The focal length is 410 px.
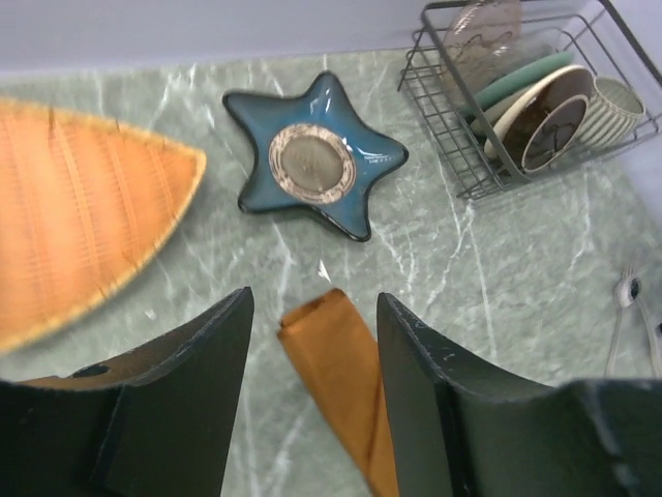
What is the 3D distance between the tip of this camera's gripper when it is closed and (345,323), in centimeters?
26.2

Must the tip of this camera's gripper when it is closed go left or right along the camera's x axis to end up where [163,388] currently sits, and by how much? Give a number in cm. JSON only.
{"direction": "left", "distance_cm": 2.4}

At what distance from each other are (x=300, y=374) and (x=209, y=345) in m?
0.303

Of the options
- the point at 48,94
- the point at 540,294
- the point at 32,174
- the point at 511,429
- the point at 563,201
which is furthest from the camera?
the point at 563,201

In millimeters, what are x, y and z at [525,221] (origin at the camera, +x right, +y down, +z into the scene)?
(280, -43, 573)

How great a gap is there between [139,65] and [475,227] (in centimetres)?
45.2

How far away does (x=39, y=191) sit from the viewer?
1.191ft

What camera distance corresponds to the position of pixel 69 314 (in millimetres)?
317

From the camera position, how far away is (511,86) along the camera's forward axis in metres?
0.485

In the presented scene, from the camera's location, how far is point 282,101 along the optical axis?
0.465 m

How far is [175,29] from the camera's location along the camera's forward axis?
42.7 cm

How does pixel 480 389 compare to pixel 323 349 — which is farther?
pixel 323 349

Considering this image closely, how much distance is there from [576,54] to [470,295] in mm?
530

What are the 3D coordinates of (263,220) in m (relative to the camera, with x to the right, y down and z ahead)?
(-0.072, -0.034, 0.440)

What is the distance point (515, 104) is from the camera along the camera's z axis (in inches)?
18.87

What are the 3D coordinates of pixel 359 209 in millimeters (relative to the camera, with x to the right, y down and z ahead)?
(33, -46, 448)

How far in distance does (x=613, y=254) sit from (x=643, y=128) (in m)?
0.246

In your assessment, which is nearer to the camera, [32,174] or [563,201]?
[32,174]

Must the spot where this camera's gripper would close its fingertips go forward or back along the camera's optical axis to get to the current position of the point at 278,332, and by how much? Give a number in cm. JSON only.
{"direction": "forward", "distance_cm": 23.8}

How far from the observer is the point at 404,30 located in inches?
22.77

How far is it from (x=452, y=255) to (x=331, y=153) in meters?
0.196

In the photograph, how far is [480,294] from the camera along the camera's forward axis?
1.650 feet

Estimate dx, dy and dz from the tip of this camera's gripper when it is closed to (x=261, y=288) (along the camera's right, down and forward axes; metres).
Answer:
(-0.064, 0.020, 0.265)

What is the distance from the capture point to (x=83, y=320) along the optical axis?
13.83 inches

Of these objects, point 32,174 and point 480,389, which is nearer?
point 480,389

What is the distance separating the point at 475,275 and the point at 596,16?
0.521 metres

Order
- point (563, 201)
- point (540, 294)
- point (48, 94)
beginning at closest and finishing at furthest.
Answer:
1. point (48, 94)
2. point (540, 294)
3. point (563, 201)
